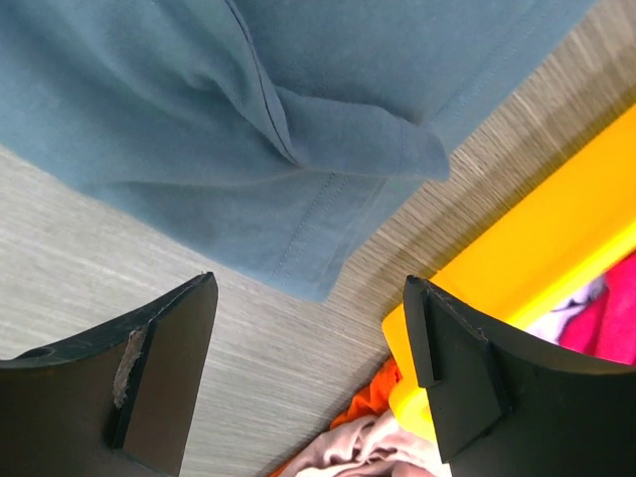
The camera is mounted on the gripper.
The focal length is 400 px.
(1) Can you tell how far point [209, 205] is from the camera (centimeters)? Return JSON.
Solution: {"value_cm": 16.8}
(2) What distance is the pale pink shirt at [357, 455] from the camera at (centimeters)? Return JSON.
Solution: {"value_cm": 25.9}
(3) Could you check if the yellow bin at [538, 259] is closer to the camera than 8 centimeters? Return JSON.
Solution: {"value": false}
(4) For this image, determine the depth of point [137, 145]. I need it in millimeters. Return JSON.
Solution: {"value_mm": 142}
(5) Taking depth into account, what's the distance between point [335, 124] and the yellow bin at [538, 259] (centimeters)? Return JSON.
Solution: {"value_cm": 10.9}
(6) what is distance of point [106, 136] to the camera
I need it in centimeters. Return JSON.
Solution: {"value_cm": 13.6}
